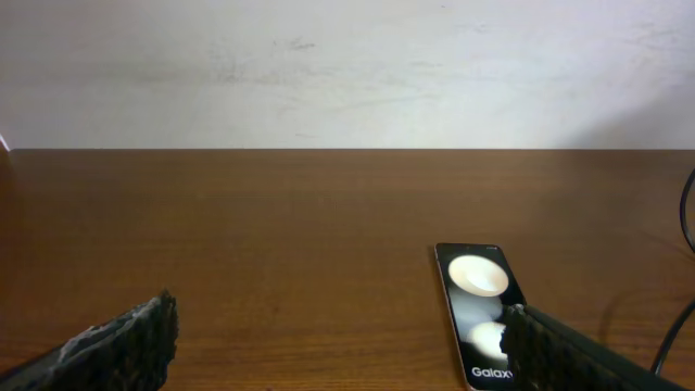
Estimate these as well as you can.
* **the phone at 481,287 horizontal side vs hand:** right
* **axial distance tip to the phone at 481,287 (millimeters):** 189
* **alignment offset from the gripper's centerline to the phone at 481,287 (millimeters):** 125 right, then 150 down
